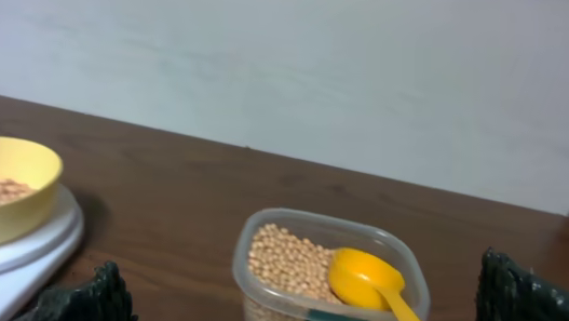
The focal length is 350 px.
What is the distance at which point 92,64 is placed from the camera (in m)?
0.582

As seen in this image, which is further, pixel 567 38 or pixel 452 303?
pixel 567 38

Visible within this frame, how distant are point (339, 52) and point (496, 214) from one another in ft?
1.275

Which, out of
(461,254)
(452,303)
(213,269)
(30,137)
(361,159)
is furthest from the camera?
(361,159)

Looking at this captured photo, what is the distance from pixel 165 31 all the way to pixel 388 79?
0.360 meters

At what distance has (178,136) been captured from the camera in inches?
24.06

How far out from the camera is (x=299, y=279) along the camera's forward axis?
0.295m

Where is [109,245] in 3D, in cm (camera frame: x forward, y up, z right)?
(35.0, -8.5, -17.4)

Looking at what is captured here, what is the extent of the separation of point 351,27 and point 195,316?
451mm

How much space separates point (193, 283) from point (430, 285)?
264 millimetres

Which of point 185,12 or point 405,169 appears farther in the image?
point 405,169

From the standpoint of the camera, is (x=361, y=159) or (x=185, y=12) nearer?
(x=185, y=12)

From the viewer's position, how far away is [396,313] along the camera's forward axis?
0.788 feet

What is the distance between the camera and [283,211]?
0.334 metres

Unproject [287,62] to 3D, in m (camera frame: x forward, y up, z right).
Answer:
(0.564, 0.156, 0.006)

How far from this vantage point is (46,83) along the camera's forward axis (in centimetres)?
59.8

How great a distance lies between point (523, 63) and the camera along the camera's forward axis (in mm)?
548

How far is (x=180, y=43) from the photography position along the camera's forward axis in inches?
22.12

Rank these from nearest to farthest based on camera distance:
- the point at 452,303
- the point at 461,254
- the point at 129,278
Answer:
the point at 129,278
the point at 452,303
the point at 461,254

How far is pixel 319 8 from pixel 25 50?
0.476 meters

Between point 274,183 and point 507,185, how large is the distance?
1.434 feet

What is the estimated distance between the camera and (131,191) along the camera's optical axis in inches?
17.36

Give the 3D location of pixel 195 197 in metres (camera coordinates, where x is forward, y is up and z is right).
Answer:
(0.459, -0.048, -0.115)
